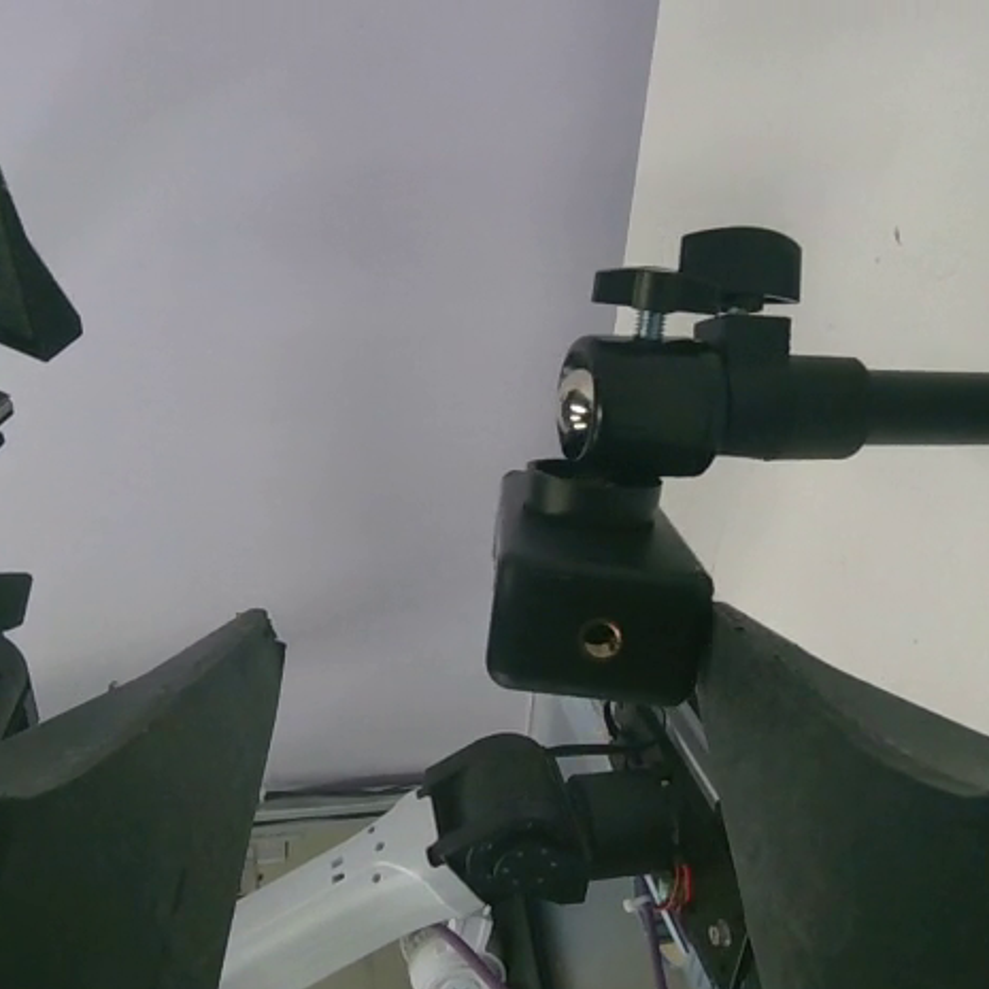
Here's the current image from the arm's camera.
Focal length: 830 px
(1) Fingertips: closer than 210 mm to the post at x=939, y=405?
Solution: Yes.
